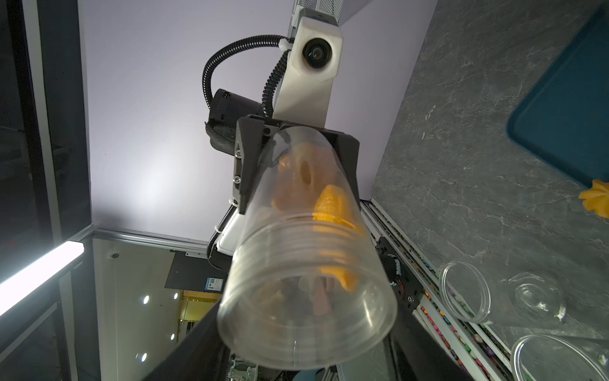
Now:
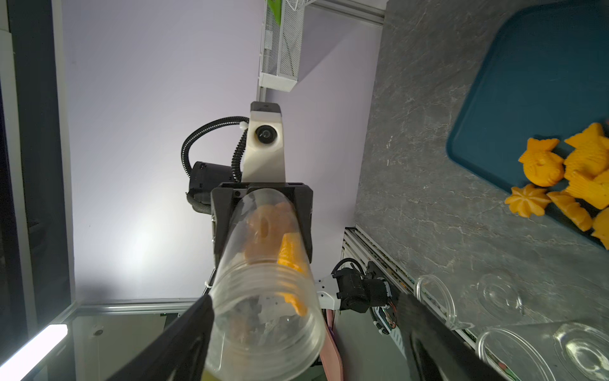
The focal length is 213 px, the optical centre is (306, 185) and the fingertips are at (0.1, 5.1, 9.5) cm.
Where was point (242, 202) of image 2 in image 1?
[273, 140]
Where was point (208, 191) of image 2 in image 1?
[232, 123]
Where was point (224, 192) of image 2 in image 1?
[254, 124]
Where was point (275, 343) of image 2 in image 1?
[316, 316]
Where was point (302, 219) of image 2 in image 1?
[348, 173]
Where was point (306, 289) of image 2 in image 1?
[366, 254]
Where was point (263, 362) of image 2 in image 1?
[300, 339]
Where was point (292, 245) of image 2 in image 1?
[340, 200]
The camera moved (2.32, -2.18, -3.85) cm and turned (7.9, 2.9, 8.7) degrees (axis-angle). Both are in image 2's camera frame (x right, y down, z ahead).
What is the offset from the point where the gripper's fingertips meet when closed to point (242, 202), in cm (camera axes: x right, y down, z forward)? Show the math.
Same point in image 1: (273, 140)
Lens distortion: small, but non-square pixels can throw off triangulation
Depth ≈ 20.1 cm
Right of the camera = (x - centre x) × depth / focal length = (242 - 306) × 20.1 / 213 = -6.0 cm
Down from the camera = (y - centre y) × depth / focal length = (202 - 185) × 20.1 / 213 = 1.6 cm
From the fingertips = (right, down, depth) - fingertips = (-6.0, 1.6, 20.1) - (0.1, 5.1, 9.5) = (-6.1, -3.5, 10.6) cm
Would the fingertips close on that exact spot? no
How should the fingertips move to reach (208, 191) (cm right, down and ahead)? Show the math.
Same point in image 1: (232, 123)
Lens distortion: small, but non-square pixels can throw off triangulation
Depth ≈ 28.0 cm
Right of the camera = (x - centre x) × depth / focal length = (208 - 306) × 28.0 / 213 = -12.9 cm
Down from the camera = (y - centre y) × depth / focal length = (191 - 185) × 28.0 / 213 = 0.8 cm
From the fingertips = (right, down, depth) - fingertips = (-12.9, 0.8, 28.0) - (0.1, 5.1, 9.5) = (-13.0, -4.3, 18.5) cm
Would the fingertips close on that exact spot? no
